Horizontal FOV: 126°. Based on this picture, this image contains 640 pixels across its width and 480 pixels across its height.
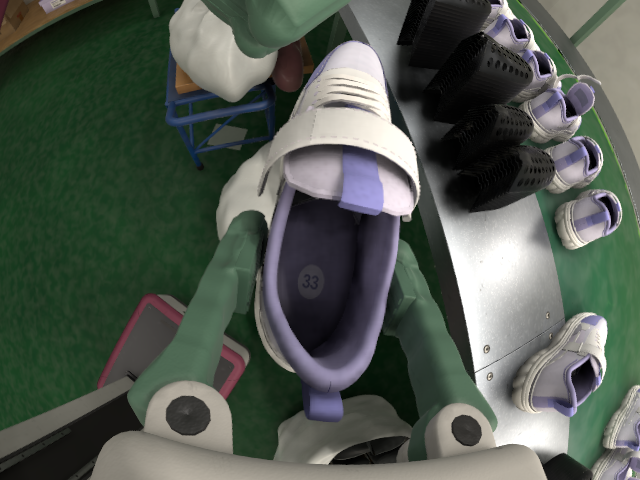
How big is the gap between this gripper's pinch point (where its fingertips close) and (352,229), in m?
0.039

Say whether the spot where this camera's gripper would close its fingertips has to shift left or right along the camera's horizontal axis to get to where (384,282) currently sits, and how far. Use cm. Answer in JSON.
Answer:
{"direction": "right", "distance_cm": 2.3}

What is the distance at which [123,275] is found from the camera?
3.204 feet

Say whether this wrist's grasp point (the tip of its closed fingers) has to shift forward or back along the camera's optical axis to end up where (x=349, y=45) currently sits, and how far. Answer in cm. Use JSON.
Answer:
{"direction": "forward", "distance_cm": 2.3}

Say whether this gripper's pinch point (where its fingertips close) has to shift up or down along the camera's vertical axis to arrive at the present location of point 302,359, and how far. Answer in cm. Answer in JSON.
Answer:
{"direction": "down", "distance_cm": 2.7}

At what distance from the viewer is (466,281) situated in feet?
0.998

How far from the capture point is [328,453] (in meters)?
0.589

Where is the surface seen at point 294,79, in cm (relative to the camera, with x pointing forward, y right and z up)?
(64.8, -6.3, 39.9)

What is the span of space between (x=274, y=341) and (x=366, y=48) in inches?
7.11

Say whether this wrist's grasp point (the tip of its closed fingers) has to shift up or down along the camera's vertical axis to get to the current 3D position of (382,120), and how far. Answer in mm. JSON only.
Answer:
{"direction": "up", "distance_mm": 51}

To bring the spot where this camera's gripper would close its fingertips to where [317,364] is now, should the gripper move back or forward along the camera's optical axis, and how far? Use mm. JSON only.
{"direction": "back", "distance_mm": 59}

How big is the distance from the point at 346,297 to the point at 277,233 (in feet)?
0.248

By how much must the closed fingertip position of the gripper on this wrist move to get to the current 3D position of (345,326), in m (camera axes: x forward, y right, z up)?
(0.007, 0.012, -0.037)

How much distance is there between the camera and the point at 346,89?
122 millimetres

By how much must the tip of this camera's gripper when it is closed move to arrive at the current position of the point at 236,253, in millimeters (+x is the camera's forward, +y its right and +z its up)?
(-34, -31, 2)

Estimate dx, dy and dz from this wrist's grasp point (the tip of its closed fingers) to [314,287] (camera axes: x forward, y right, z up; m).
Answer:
(0.022, -0.004, -0.020)

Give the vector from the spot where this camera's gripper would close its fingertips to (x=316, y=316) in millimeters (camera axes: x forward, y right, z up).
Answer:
(20, -3, -35)

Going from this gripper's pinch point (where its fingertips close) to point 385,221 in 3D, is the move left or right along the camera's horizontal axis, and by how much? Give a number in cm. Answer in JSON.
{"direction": "right", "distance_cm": 2.6}

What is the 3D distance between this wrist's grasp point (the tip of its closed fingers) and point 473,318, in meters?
0.253
